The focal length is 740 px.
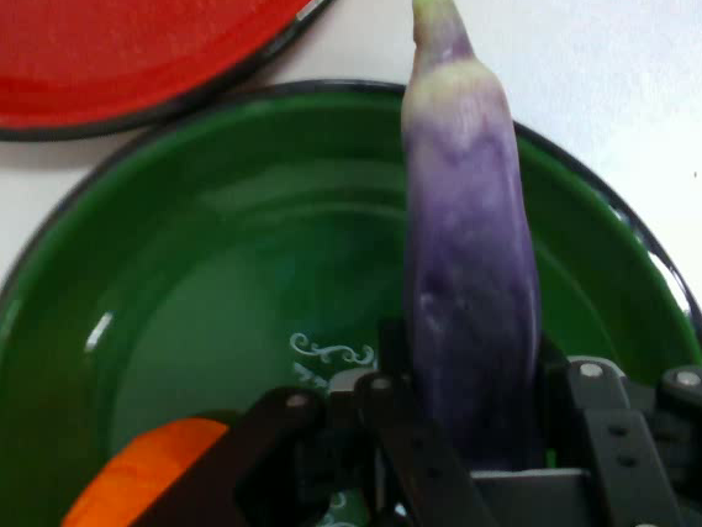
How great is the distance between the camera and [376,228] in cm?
23.9

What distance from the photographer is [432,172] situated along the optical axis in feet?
0.517

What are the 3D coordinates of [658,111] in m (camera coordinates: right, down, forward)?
(0.095, -0.047, 0.237)

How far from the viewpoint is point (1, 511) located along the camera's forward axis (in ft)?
0.732

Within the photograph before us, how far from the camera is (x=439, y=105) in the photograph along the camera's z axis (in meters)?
0.156

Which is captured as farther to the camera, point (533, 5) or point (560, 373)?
point (533, 5)

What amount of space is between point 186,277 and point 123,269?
0.066 ft

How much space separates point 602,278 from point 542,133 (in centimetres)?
5.0

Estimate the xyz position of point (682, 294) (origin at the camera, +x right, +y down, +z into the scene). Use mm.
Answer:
(94, 9, 214)

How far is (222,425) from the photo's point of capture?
0.749ft

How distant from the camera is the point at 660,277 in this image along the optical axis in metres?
0.209

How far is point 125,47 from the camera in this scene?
240 millimetres

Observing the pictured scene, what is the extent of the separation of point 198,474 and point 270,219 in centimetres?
12.9

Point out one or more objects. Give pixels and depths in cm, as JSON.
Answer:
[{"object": "green plate", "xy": [248, 244], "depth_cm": 24.1}, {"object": "purple eggplant", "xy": [471, 283], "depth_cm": 15.8}, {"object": "red plate", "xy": [100, 47], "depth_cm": 24.0}]

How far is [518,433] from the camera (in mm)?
162

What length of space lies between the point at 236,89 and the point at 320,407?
12.9 centimetres

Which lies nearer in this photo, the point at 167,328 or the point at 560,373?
the point at 560,373

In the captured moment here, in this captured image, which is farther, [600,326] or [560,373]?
[600,326]
